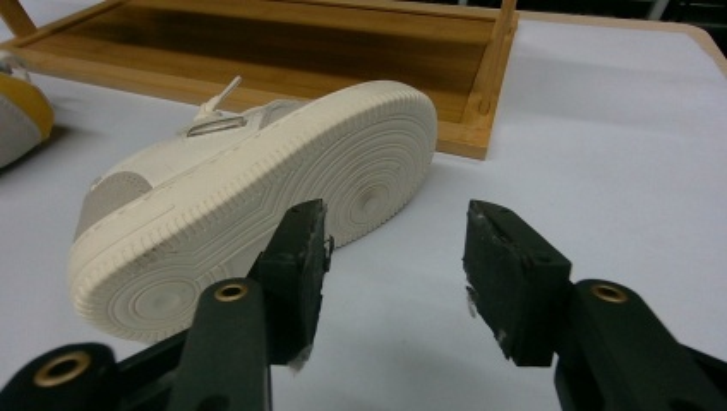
Compute the depth of the three-tier bamboo shoe rack seen at <283, 52> in camera coordinates.
Options: 0.513 metres | 0.800 metres | 0.329 metres
0.329 metres
How far away from the viewer does the surface at <102, 274> sit?
Options: 0.115 metres | 0.063 metres
0.115 metres
What is the distance between the surface at <307, 41> and the three-tier bamboo shoe rack seen at <283, 52>, measured point to point?
Options: 0.028 metres | 0.060 metres
0.028 metres
Looking at this photo, is the surface at <307, 41> or the surface at <532, 334> farther from where the picture was taken?
Options: the surface at <307, 41> | the surface at <532, 334>
the surface at <307, 41>
ok so the surface at <81, 393> and the surface at <674, 91>, which one is further away from the camera in this shot
Options: the surface at <81, 393> | the surface at <674, 91>
the surface at <674, 91>
